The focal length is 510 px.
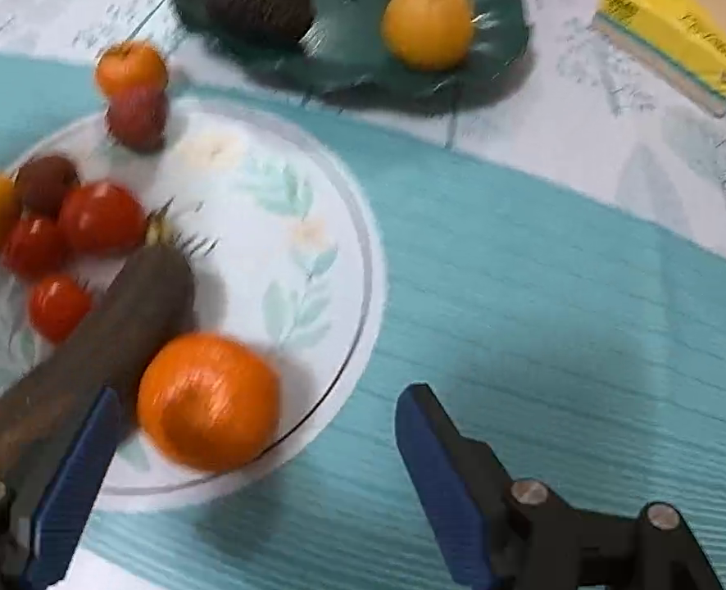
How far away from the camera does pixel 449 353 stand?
0.645 feet

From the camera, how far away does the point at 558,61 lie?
0.312 meters

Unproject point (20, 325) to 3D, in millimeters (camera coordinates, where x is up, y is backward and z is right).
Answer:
(-15, -171, -140)

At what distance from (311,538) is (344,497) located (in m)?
0.018

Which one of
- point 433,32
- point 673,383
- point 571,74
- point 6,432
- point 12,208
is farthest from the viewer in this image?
point 571,74

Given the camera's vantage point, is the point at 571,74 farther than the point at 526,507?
Yes

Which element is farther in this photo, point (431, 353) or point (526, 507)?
point (431, 353)

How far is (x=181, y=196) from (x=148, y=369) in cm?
9.7

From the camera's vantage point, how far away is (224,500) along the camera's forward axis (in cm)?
15.8

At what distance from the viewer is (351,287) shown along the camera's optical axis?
204 millimetres

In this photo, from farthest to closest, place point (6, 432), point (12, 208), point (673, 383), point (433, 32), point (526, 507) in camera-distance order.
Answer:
point (433, 32) → point (673, 383) → point (12, 208) → point (6, 432) → point (526, 507)

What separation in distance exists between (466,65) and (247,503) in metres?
0.250

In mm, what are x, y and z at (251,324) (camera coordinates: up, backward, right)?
(-11, -190, -43)

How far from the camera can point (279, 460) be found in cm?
16.8

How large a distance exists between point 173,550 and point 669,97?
42.6 centimetres

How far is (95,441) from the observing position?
3.30 inches

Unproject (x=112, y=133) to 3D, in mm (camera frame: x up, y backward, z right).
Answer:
(77, -207, -117)

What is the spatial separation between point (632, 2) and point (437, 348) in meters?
0.329

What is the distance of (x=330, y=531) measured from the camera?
0.521 feet

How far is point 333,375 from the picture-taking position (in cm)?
18.5

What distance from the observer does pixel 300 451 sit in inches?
6.71
